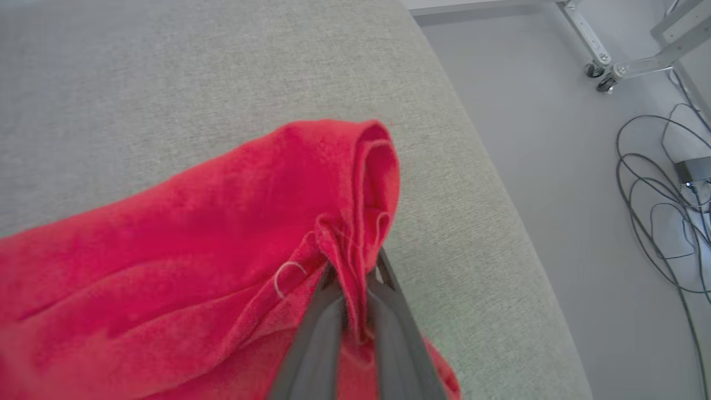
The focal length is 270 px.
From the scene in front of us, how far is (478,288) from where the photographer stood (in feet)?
0.579

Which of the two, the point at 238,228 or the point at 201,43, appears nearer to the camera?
the point at 238,228

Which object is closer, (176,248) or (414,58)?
(176,248)

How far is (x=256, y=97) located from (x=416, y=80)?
5.02 inches

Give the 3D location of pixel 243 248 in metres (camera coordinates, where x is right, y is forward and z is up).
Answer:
(-0.060, 0.144, -0.026)

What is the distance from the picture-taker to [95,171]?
15.4 centimetres

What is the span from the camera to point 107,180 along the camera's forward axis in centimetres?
15.3

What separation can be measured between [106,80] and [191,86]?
0.058 m

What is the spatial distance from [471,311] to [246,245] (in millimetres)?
141

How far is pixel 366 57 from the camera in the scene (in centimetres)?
22.6

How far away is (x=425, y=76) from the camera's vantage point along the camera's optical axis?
0.746 feet

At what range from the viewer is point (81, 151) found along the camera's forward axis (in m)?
0.157

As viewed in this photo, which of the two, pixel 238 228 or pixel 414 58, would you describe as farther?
pixel 414 58

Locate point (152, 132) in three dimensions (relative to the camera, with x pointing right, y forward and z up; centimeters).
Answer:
(-12.8, 16.8, 4.2)

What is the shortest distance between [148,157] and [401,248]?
0.547 ft

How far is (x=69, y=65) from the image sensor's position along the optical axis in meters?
0.181

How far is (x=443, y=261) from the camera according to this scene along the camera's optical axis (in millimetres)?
181

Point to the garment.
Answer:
(222, 222)
